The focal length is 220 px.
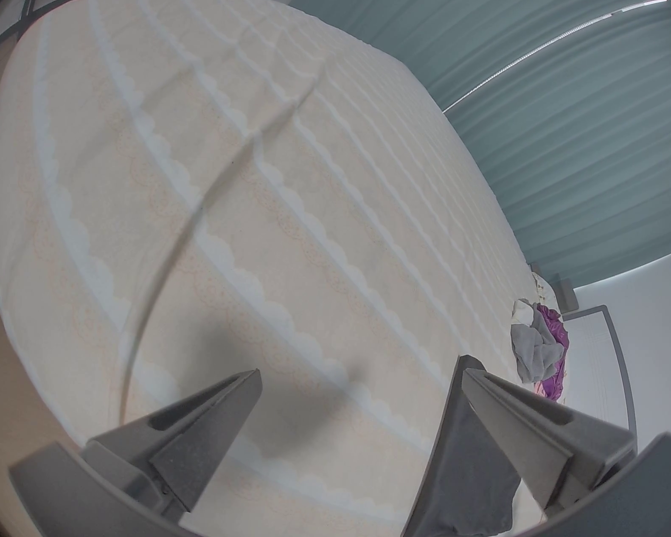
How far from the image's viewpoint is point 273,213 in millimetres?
167

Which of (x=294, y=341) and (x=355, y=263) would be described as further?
(x=355, y=263)

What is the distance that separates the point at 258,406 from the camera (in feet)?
0.38

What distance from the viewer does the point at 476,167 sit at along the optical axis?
3.046 feet

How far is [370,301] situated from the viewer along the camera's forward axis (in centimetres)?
19.7

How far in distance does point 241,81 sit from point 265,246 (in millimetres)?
192

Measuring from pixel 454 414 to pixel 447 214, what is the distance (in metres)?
0.34

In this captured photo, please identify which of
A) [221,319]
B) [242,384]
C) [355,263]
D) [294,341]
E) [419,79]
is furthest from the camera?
[419,79]

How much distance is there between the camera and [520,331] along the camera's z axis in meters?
0.42

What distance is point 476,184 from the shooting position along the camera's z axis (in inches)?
27.89

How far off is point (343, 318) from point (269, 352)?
65mm

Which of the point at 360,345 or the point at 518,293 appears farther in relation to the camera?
the point at 518,293

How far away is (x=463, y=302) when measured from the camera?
0.31 metres

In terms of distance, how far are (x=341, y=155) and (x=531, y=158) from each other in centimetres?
151.7

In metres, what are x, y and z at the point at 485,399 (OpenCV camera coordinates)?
(0.057, 0.052, 0.065)

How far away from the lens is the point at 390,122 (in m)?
0.37

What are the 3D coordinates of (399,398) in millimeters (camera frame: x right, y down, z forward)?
(56, 120, 178)

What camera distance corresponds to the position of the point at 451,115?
111.5 centimetres

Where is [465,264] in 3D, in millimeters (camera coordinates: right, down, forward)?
(236, -8, 360)

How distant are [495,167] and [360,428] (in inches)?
64.33

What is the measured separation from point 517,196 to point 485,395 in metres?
1.68

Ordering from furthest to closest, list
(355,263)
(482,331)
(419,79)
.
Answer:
(419,79)
(482,331)
(355,263)

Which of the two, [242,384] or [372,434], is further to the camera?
[372,434]
